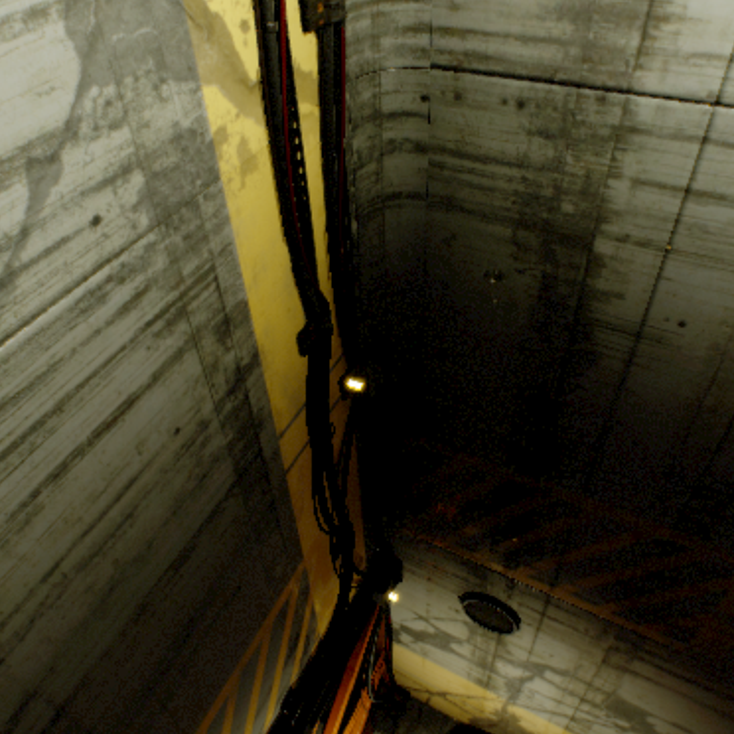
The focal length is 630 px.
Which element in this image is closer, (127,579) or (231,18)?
(231,18)

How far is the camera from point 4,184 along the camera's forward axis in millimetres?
2164

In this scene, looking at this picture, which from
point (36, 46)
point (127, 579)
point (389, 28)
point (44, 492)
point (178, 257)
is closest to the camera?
point (36, 46)

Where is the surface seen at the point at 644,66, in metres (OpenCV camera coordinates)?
(1.59, -1.73, 3.57)

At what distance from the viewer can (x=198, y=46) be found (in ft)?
9.09

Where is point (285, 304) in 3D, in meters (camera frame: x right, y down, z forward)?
(-0.55, -0.43, 4.20)

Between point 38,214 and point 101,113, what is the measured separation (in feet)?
1.56

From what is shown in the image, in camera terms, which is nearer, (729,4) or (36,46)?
(36,46)

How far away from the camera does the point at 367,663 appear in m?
10.7

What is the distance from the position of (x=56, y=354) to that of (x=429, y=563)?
277 inches

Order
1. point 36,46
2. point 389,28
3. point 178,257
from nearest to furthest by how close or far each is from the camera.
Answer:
point 36,46 → point 178,257 → point 389,28

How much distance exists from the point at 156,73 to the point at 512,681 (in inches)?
396

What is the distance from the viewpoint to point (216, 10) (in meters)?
2.80

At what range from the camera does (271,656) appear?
599 centimetres

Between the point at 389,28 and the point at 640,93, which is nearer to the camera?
the point at 640,93

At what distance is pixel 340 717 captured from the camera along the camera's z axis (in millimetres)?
9411

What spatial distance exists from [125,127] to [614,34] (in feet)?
9.03

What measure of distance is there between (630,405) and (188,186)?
13.1 feet

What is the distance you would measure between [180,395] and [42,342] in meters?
1.02

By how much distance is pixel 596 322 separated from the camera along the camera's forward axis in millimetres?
4890

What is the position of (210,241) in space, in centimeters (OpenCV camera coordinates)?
(-83, -67, 328)

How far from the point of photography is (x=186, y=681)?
15.1 ft

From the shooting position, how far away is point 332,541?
6.45 m
